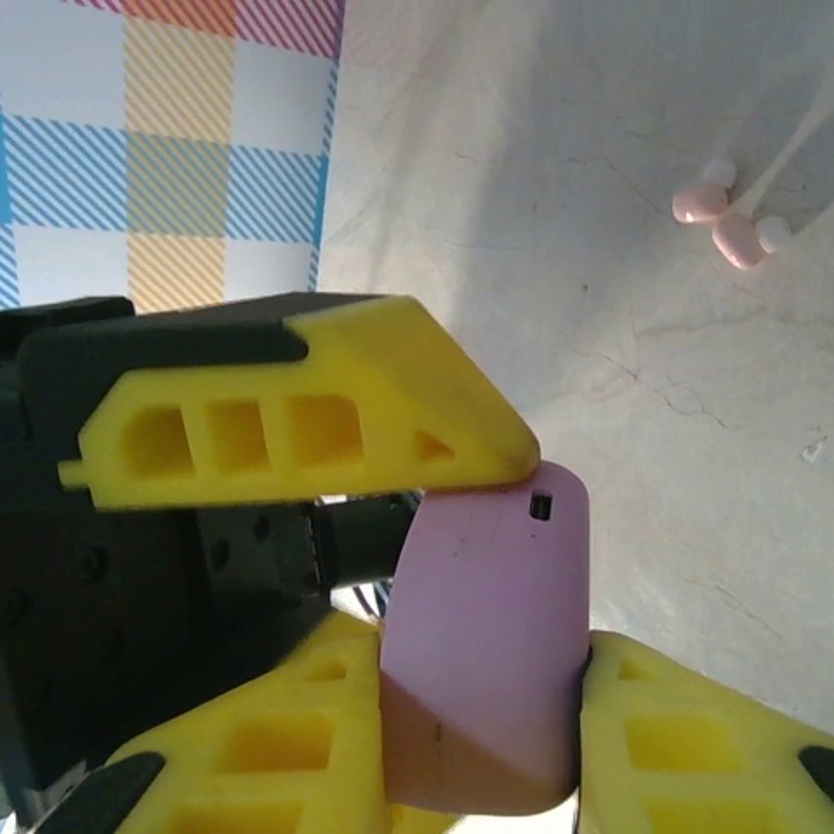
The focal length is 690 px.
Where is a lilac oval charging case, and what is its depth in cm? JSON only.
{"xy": [485, 629], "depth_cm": 8.4}
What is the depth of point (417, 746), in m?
0.083
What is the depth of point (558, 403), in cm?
35.5
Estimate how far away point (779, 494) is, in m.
0.248
